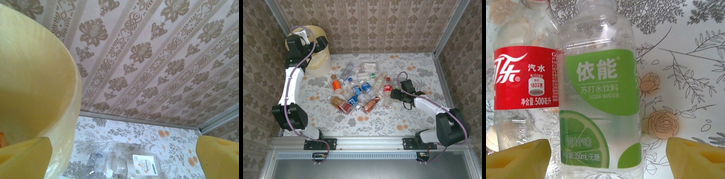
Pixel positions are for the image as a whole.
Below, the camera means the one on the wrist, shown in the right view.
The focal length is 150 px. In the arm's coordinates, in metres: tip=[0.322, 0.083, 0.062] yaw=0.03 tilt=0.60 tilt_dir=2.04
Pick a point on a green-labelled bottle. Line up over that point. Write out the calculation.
Green-labelled bottle: at (598, 111)
Going straight down, the gripper lands at: (608, 144)
Error right in the picture ≈ -0.003 m
Error up in the picture ≈ 0.021 m
Picture right, in the arm's axes = (cos(yaw), sin(yaw)) = (cos(0.03), sin(0.03)) = (1.000, 0.030)
Picture up, in the arm's axes = (-sin(yaw), cos(yaw)) = (-0.030, 1.000)
Move = error right × picture right + error up × picture up = -0.003 × (1.000, 0.030) + 0.021 × (-0.030, 1.000) = (-0.004, 0.021) m
New position = tip + move = (0.322, 0.083) + (-0.004, 0.021) = (0.318, 0.104) m
Length of the move = √((-0.004)² + 0.021²) = 0.021 m
Lined up to begin with (within 0.02 m)? 0.021 ≥ 0.02, so no
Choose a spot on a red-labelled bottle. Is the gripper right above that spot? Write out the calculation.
Red-labelled bottle: at (523, 82)
Going straight down, the gripper lands at: (608, 144)
Error right in the picture ≈ -0.056 m
Error up in the picture ≈ 0.042 m
Picture right, in the arm's axes = (cos(yaw), sin(yaw)) = (cos(0.03), sin(0.03)) = (1.000, 0.030)
Picture up, in the arm's axes = (-sin(yaw), cos(yaw)) = (-0.030, 1.000)
Move = error right × picture right + error up × picture up = -0.056 × (1.000, 0.030) + 0.042 × (-0.030, 1.000) = (-0.057, 0.040) m
New position = tip + move = (0.322, 0.083) + (-0.057, 0.040) = (0.265, 0.123) m
Length of the move = √((-0.057)² + 0.040²) = 0.070 m
Lined up (within 0.02 m)? 0.070 ≥ 0.02, so no
